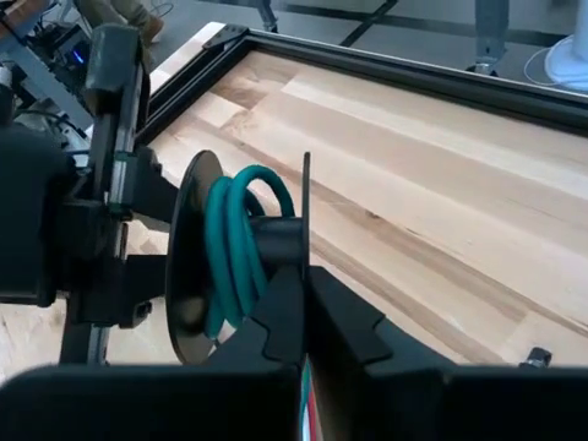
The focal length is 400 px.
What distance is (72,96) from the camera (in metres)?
1.968

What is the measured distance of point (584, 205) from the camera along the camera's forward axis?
0.291 metres

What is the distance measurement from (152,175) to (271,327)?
0.120 meters

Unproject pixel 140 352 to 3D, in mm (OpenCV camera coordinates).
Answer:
(-142, 121, 356)

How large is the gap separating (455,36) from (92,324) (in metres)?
1.908

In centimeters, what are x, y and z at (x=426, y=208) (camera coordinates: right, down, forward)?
(10.8, -1.0, 33.5)

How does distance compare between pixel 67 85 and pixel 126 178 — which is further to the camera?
pixel 67 85

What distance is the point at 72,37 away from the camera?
2.052 meters

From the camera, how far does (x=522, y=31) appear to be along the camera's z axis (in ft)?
5.071

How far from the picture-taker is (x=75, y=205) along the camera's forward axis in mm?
147

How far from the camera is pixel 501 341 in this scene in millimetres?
260

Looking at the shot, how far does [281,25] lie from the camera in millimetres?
2356

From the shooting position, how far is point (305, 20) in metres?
2.270

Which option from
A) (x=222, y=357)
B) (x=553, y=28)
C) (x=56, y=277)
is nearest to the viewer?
(x=222, y=357)

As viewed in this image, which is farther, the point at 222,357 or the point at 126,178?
the point at 126,178

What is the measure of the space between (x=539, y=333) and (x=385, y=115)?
246 millimetres

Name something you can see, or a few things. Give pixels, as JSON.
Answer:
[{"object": "black spool", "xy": [197, 262]}, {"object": "green cord", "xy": [239, 245]}]

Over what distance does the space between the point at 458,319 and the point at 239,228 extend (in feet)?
0.702
